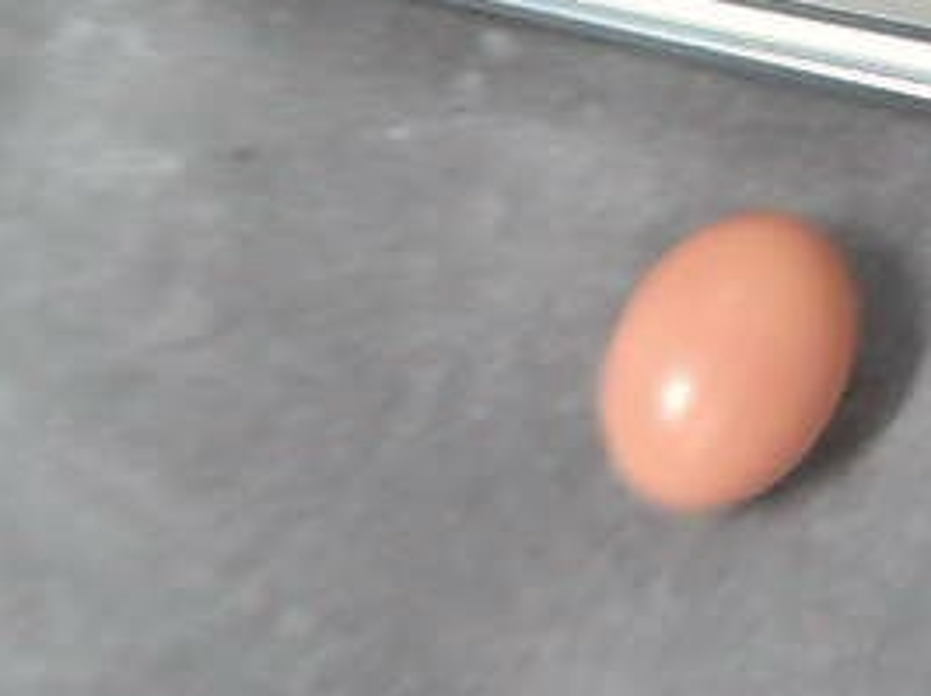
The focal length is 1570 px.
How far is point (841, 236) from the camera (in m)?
0.32
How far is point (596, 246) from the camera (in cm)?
34.5
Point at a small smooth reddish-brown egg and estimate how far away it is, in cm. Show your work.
Pixel: (729, 358)
Edges: (659, 502), (800, 221)
Size in pixels = sqrt((800 - 659)**2 + (502 - 221)**2) = 314 px
Physical size ~ 5.9 cm
Distance from the camera = focal length * physical size / size in pixels = 1570 * 5.9 / 314 = 29.5 cm
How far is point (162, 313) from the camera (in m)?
0.39
